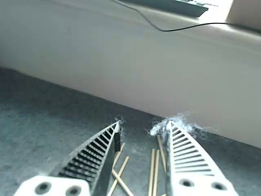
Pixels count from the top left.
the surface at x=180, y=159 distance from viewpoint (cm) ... 9.2
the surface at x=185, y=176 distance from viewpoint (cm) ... 7.6
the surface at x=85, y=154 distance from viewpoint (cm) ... 10.0
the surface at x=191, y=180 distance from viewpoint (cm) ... 7.5
